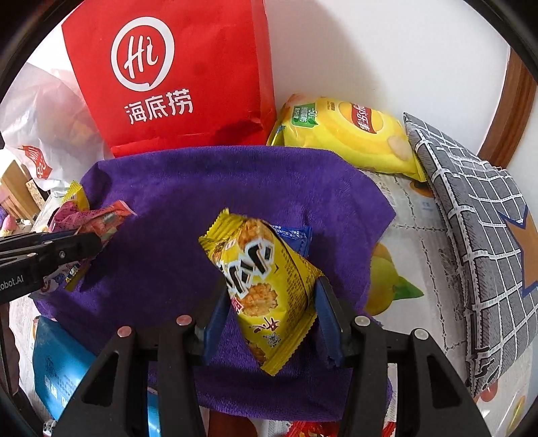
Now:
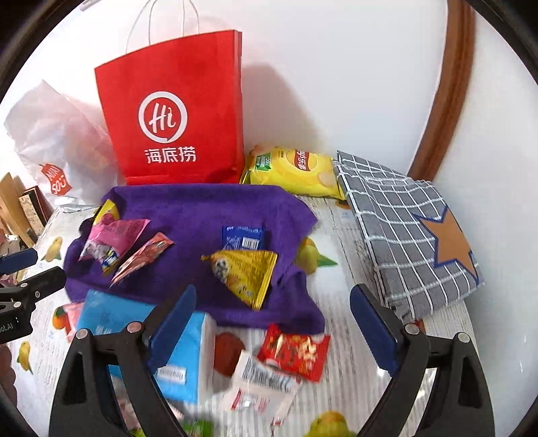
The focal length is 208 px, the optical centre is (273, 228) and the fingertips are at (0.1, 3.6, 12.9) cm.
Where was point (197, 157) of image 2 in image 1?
[194, 105]
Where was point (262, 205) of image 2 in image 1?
[304, 181]
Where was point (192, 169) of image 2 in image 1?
[191, 126]
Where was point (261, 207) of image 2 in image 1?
[302, 184]
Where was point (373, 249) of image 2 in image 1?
[477, 273]
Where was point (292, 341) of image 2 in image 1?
out of view
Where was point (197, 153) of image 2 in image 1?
[194, 99]
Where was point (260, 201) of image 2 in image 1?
[301, 174]
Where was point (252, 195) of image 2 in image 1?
[287, 164]
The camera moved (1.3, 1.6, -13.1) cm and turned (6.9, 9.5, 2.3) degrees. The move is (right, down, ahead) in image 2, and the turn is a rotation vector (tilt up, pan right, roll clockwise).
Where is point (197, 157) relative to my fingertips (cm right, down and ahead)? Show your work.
Same point in image 1: (194, 105)
Lens distortion: noticeable, but triangulation still works here
Without the rotation = (194, 105) rotated by (-6.9, -9.5, -2.3) degrees = (153, 132)
Disparity in x = 153 − 197 = -44 px
Pixels from centre = 153 − 273 = -120 px
Depth = (focal length × move right − pixels from centre × move ahead) ÷ disparity = (208 × 1.3 − (-120) × (-13.1)) ÷ (-44) = (270.4 − 1572) ÷ (-44) = -1301.6 ÷ (-44) = 29.6 cm
Right of the camera ≈ -11.9 cm
Down from the camera ≈ -11.2 cm
From the fingertips = (right, down, depth) − fingertips = (-11.9, -11.2, 29.6) − (0.1, 3.6, 12.9) = (-12.0, -14.8, 16.7) cm
If I closed now, would that point be between the fingertips? no
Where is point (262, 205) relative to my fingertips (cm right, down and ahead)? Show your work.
Same point in image 1: (304, 181)
Lens distortion: small
Without the rotation = (304, 181) rotated by (-6.9, -9.5, -2.3) degrees = (268, 207)
Disparity in x = 268 − 262 = 6 px, too small to triangulate
Depth ≈ 31.9 cm
Right of the camera = (x − centre x) × depth ÷ focal length = (262 − 273) × 31.9 ÷ 208 = -1.7 cm
Down from the camera = (y − centre y) × depth ÷ focal length = (205 − 228) × 31.9 ÷ 208 = -3.5 cm
From the fingertips = (right, down, depth) − fingertips = (-1.7, -3.5, 31.9) − (0.1, 3.6, 12.9) = (-1.8, -7.1, 19.0) cm
If I closed now, would that point be between the fingertips? no
